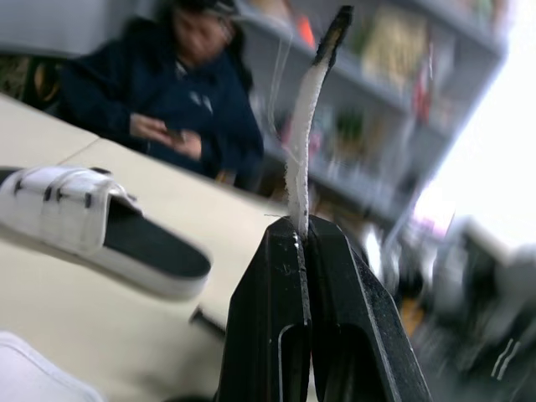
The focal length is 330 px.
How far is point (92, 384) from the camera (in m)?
0.22
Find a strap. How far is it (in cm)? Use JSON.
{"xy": [54, 204], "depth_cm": 30.9}
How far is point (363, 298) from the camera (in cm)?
6.1
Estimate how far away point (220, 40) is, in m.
1.05
